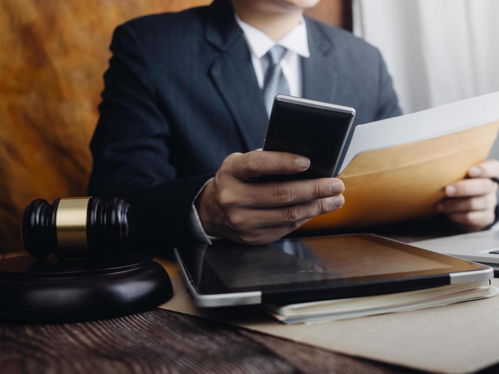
depth diff the point at (213,123) - the black smartphone seen at (308,133):
40.7cm
depth diff the yellow document folder seen at (406,178) - the tablet seen at (317,269):
18.4cm
depth diff the point at (129,72) - the point at (447,129):
27.4cm
the point at (444,299) range from camera:
43.5cm
direct distance the point at (129,72)–the yellow document folder seen at (406,178):
47.2cm
